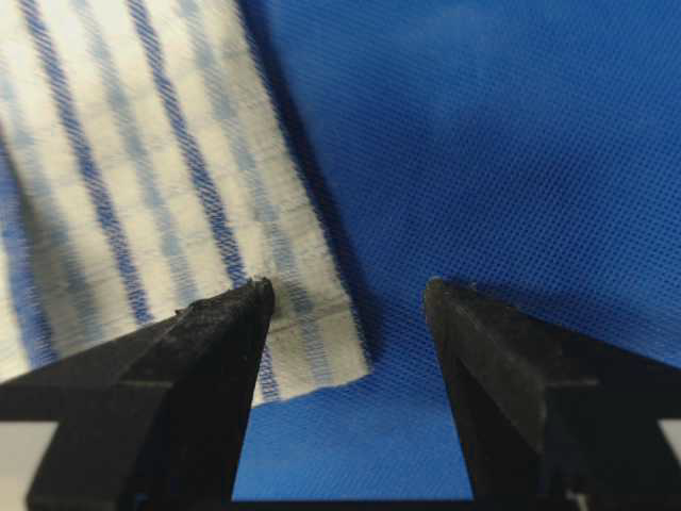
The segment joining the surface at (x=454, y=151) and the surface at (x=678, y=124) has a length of 2.0 in.
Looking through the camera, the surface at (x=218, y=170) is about 6.6 in away.
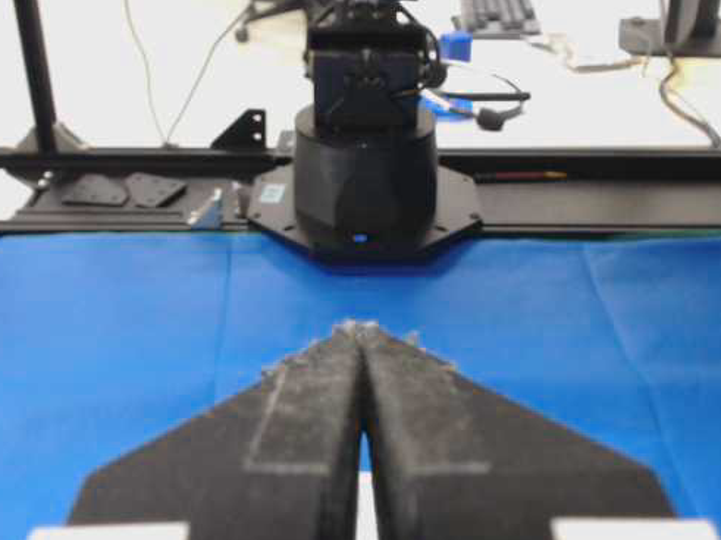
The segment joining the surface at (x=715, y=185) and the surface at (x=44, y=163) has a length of 24.9 in.
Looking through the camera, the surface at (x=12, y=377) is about 24.8 in away.
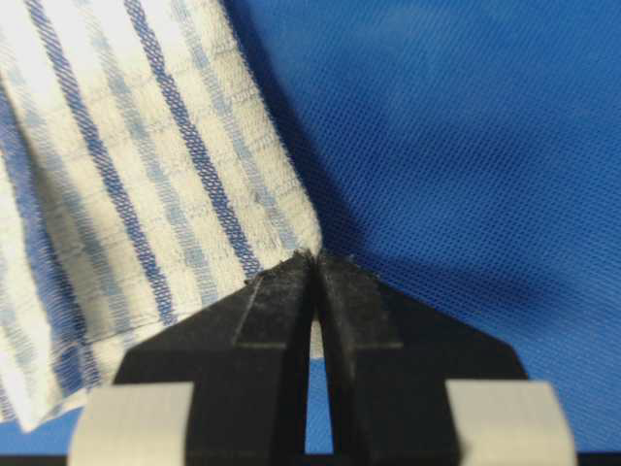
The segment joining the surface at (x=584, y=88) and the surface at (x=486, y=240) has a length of 1.8 in.
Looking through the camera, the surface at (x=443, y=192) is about 6.6 in away.
